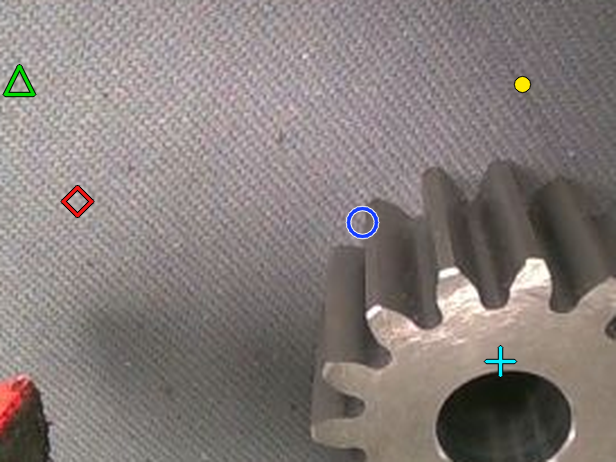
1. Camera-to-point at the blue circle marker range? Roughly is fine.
around 11 centimetres
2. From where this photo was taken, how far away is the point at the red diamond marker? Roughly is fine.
around 12 centimetres
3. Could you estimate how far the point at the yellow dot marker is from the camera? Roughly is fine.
around 10 centimetres
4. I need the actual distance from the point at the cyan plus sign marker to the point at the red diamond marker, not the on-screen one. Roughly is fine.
around 6 centimetres
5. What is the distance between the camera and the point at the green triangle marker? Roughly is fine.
around 11 centimetres
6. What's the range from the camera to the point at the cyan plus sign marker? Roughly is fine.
around 9 centimetres
